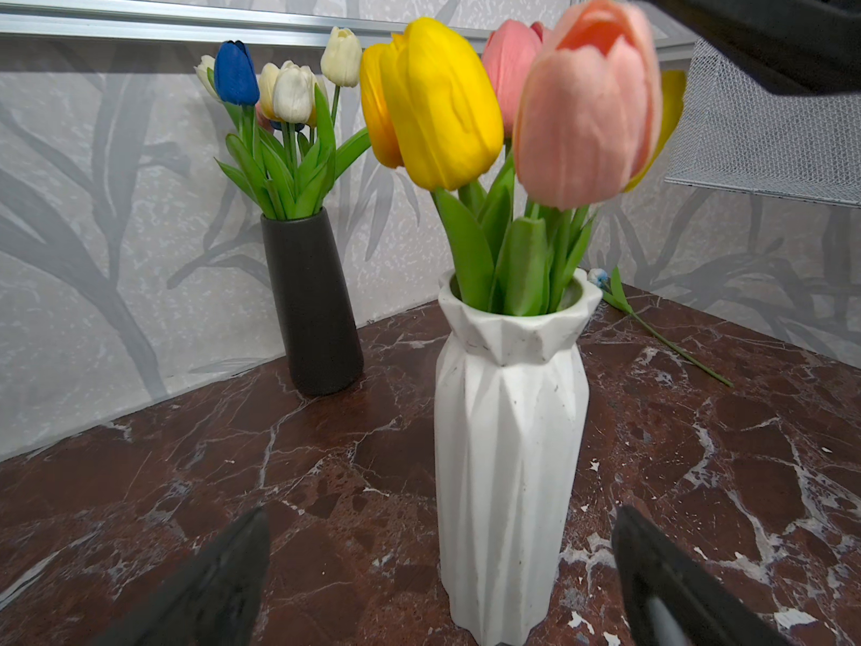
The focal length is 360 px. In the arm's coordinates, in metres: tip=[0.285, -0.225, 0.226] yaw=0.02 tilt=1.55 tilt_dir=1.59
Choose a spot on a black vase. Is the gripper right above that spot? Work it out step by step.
Black vase: at (308, 279)
Going straight down, the gripper lands: below the picture
Gap right in the picture ≈ -0.146 m
Gap up in the picture ≈ 0.321 m
Picture right, in the arm's axes = (cos(yaw), sin(yaw)) = (cos(0.02), sin(0.02)) = (1.000, 0.020)
Picture up, in the arm's axes = (-sin(yaw), cos(yaw)) = (-0.020, 1.000)
Move = gap right × picture right + gap up × picture up = -0.146 × (1.000, 0.020) + 0.321 × (-0.020, 1.000) = (-0.152, 0.318) m
New position = tip + move = (0.285, -0.225) + (-0.152, 0.318) = (0.133, 0.093) m
Length of the move = √((-0.152)² + 0.318²) = 0.352 m
Lined up (within 0.02 m)? 0.352 ≥ 0.02, so no
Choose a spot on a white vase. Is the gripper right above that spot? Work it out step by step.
White vase: at (512, 388)
Going straight down, the gripper lands: below the picture
Gap right in the picture ≈ 0.031 m
Gap up in the picture ≈ 0.062 m
Picture right, in the arm's axes = (cos(yaw), sin(yaw)) = (cos(0.02), sin(0.02)) = (1.000, 0.020)
Picture up, in the arm's axes = (-sin(yaw), cos(yaw)) = (-0.020, 1.000)
Move = gap right × picture right + gap up × picture up = 0.031 × (1.000, 0.020) + 0.062 × (-0.020, 1.000) = (0.030, 0.063) m
New position = tip + move = (0.285, -0.225) + (0.030, 0.063) = (0.315, -0.162) m
Length of the move = √(0.030² + 0.063²) = 0.070 m
Lined up (within 0.02 m)? 0.070 ≥ 0.02, so no
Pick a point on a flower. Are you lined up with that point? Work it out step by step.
Flower: at (587, 126)
Going straight down, the gripper lands: below the picture
Gap right in the picture ≈ 0.039 m
Gap up in the picture ≈ 0.036 m
Picture right, in the arm's axes = (cos(yaw), sin(yaw)) = (cos(0.02), sin(0.02)) = (1.000, 0.020)
Picture up, in the arm's axes = (-sin(yaw), cos(yaw)) = (-0.020, 1.000)
Move = gap right × picture right + gap up × picture up = 0.039 × (1.000, 0.020) + 0.036 × (-0.020, 1.000) = (0.038, 0.037) m
New position = tip + move = (0.285, -0.225) + (0.038, 0.037) = (0.323, -0.188) m
Length of the move = √(0.038² + 0.037²) = 0.053 m
Lined up (within 0.02 m)? 0.053 ≥ 0.02, so no
